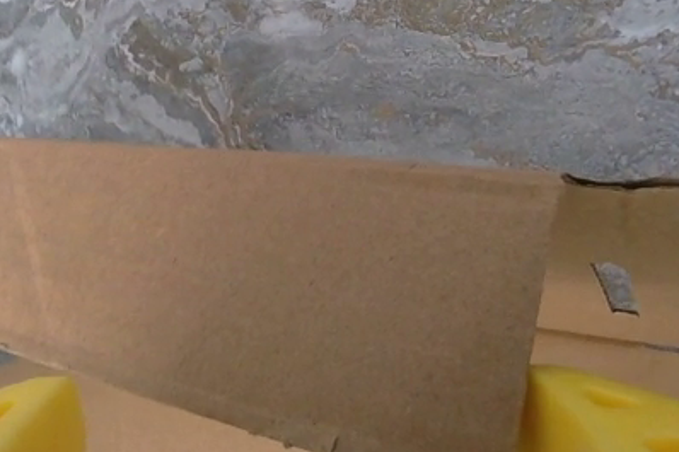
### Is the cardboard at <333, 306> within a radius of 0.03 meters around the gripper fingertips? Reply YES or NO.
YES

